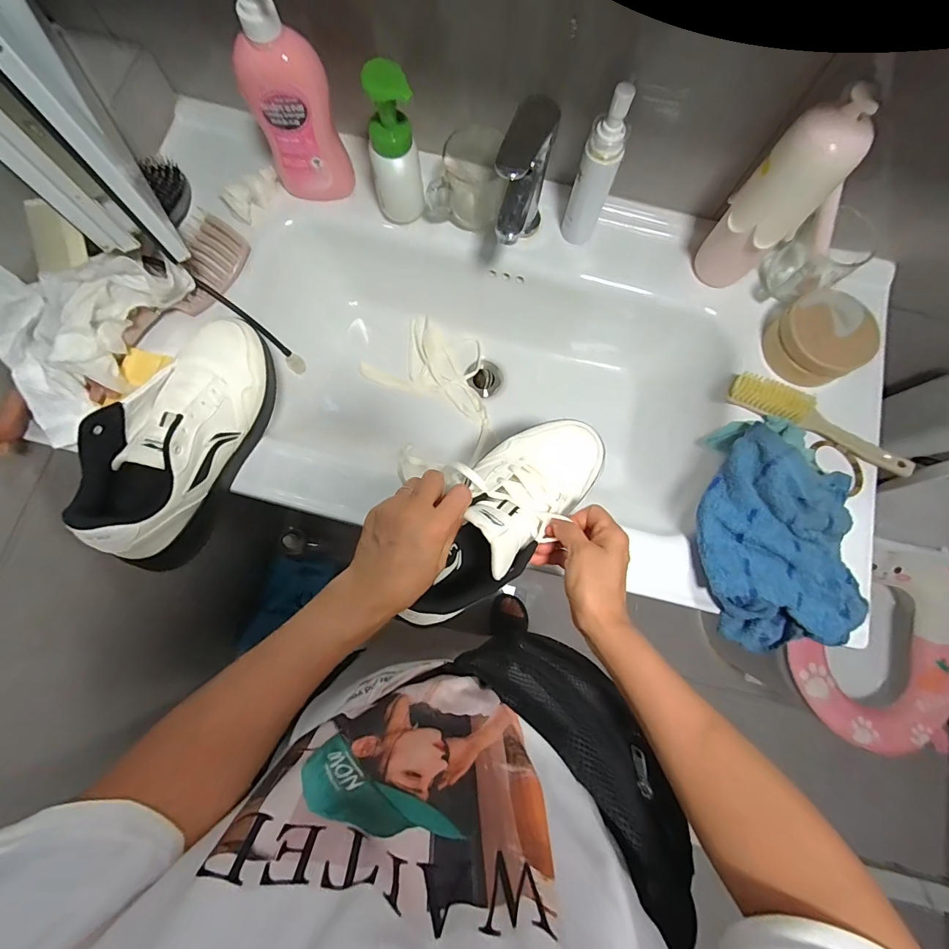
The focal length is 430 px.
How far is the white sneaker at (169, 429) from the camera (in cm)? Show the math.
Opposite edges: (228, 319), (106, 554)
Real span across the line of sight ~ 27.3 cm
Span in pixels = sqrt((228 - 106)**2 + (554 - 319)**2) = 265 px
Distance from the camera = focal length * real span / span in pixels = 430 * 27.3 / 265 = 44.3 cm
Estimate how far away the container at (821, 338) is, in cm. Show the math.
Opposite edges: (767, 364), (871, 312)
Real span across the line of sight ~ 14.1 cm
Span in pixels = sqrt((871 - 767)**2 + (364 - 312)**2) = 116 px
Distance from the camera = focal length * real span / span in pixels = 430 * 14.1 / 116 = 52.3 cm
